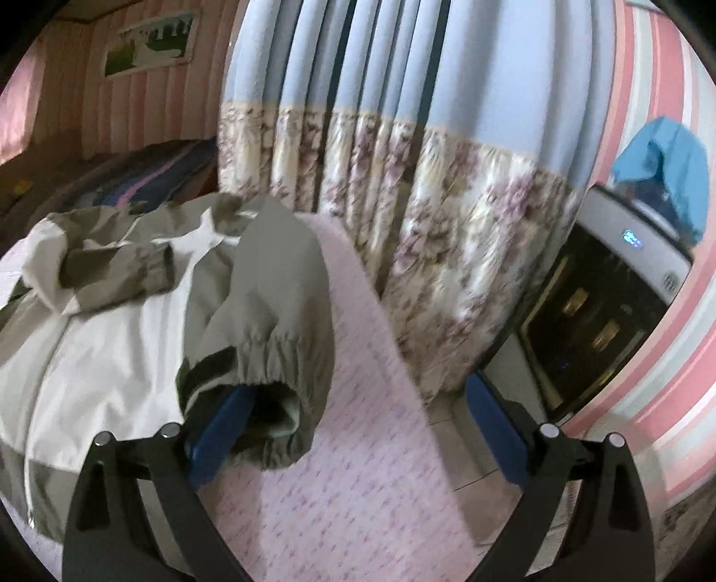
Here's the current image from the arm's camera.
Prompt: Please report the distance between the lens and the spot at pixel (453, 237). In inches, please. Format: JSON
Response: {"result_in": 25.6}

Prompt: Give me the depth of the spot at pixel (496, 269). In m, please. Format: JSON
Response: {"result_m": 0.578}

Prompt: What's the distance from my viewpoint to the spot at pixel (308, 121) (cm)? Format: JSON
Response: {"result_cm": 46.1}

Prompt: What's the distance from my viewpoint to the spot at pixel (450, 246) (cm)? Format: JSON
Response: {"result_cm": 67.2}

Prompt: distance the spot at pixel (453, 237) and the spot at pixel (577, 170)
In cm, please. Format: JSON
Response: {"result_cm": 41.0}

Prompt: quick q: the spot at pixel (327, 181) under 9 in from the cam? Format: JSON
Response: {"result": false}

